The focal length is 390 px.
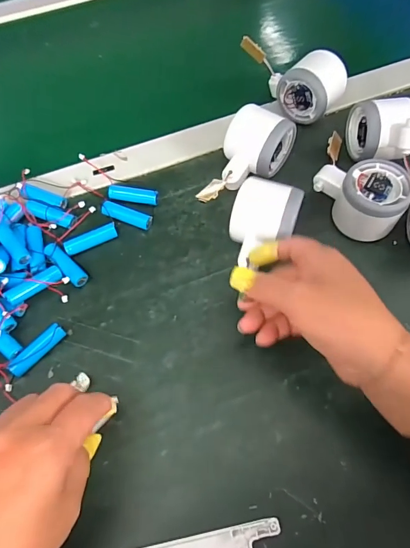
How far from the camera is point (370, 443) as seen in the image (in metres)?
0.29

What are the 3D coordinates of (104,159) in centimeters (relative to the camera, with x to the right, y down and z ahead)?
(-10.8, -12.3, 41.9)

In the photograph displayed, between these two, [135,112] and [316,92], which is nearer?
[316,92]

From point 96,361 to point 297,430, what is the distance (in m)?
0.17

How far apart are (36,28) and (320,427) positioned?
57.6 cm

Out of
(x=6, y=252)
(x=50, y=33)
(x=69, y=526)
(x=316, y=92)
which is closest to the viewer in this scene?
(x=69, y=526)

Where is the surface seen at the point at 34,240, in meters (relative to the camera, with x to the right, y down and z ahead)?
(-0.163, -0.032, 0.370)

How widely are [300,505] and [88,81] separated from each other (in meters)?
0.58

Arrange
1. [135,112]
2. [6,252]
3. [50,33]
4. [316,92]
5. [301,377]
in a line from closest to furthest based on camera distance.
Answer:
[301,377], [6,252], [316,92], [50,33], [135,112]

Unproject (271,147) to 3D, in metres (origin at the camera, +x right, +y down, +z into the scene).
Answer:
(0.062, -0.119, 0.365)

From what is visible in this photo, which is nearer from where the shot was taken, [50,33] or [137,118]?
[50,33]

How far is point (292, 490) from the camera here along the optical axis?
0.915 ft

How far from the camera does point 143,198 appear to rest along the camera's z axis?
393 millimetres

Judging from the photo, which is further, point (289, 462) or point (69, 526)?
point (289, 462)

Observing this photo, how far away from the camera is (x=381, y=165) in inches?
13.75

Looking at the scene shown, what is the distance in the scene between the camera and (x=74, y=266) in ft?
1.17

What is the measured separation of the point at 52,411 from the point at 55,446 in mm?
25

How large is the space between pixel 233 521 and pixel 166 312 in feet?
0.55

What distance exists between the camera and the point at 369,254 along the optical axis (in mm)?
368

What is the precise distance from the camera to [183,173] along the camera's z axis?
1.355 ft

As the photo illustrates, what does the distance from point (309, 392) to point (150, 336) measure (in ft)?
0.46

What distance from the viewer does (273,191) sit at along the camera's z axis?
1.097 feet

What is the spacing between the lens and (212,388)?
0.31 m
